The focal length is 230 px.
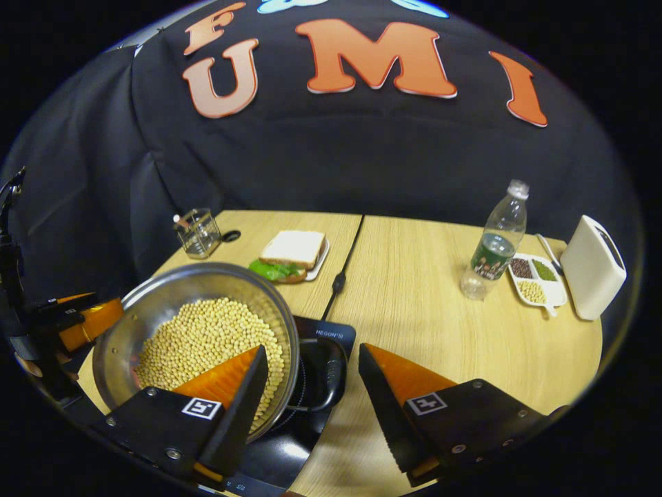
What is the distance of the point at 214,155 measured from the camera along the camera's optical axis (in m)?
0.51

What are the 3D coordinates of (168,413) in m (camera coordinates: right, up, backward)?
(-0.054, -0.064, -0.042)

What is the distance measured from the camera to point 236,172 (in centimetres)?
55.0

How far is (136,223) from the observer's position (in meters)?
0.61

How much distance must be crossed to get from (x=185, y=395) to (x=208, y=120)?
25.70 inches

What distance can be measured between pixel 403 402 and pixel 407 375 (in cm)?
2.4

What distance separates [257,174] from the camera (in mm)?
556

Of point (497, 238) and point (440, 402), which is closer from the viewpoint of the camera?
point (440, 402)

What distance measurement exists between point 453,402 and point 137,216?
0.94 m

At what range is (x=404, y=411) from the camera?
60 mm

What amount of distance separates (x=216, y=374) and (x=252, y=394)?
0.071 ft

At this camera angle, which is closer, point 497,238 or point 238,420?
point 238,420

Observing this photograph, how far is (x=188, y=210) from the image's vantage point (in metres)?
0.61

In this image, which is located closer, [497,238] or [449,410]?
[449,410]

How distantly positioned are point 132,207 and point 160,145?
29.3cm

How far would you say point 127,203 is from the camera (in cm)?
55.6

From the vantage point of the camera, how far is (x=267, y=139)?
0.49 meters

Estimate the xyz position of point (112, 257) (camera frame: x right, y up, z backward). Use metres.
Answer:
(-0.969, -0.009, -0.660)

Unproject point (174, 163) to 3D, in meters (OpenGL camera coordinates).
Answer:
(-0.442, 0.298, -0.508)

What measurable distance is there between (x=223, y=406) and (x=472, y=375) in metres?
0.30

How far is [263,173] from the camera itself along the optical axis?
1.819 feet
